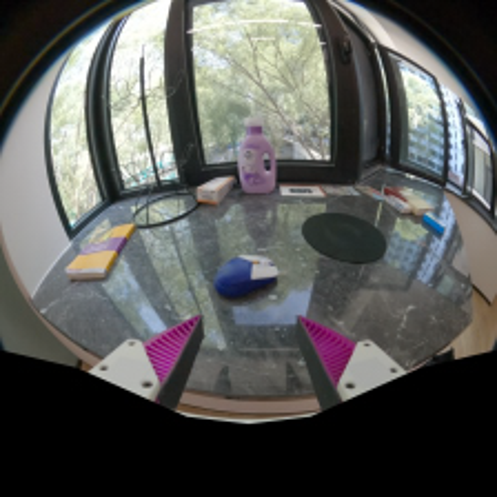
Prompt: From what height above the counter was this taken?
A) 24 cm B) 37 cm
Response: A) 24 cm

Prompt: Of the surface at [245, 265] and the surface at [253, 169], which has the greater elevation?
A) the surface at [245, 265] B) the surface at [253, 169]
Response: B) the surface at [253, 169]

